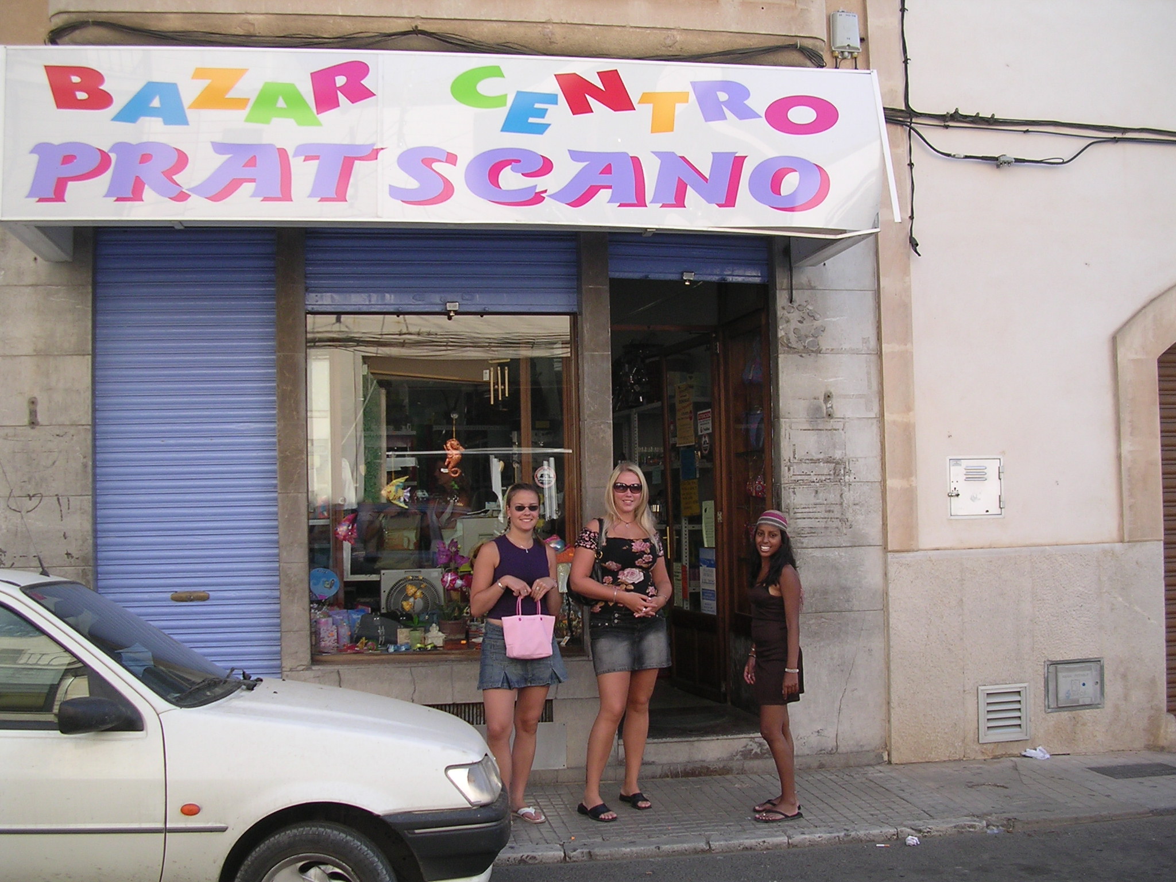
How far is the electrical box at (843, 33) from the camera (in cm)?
738.8
